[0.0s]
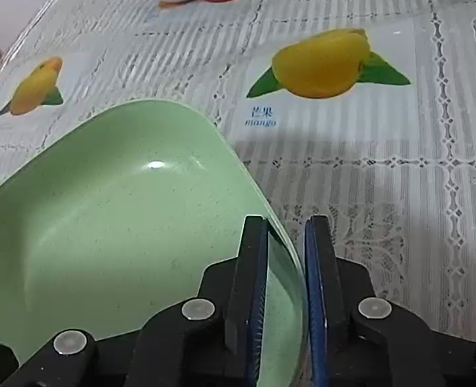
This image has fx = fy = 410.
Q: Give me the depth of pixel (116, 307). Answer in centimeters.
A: 16.5
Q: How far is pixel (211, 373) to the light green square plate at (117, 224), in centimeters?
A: 12.0
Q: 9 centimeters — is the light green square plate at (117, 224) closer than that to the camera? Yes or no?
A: No
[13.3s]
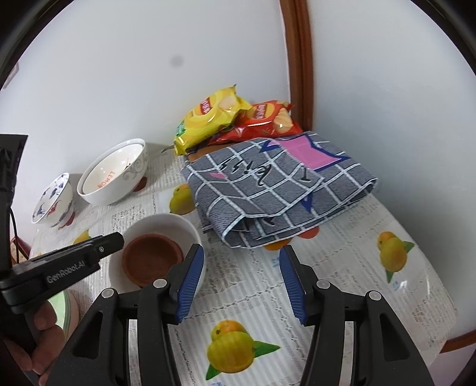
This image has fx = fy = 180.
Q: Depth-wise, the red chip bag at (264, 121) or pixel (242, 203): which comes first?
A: pixel (242, 203)
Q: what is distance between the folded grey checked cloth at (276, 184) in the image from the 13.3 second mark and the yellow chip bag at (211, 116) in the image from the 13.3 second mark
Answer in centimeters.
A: 19.5
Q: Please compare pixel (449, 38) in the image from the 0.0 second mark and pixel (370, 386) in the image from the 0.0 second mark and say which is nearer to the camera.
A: pixel (370, 386) in the image from the 0.0 second mark
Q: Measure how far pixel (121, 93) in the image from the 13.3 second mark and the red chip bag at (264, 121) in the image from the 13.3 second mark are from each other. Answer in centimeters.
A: 35.3
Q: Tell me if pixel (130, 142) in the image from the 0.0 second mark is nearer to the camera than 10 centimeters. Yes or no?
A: No
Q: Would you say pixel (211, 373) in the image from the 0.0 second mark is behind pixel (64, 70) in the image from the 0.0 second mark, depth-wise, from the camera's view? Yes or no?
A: No
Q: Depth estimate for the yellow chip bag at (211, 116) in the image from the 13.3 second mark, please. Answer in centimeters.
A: 33.4
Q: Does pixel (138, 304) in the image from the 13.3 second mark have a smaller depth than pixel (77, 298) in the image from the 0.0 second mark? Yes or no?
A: Yes
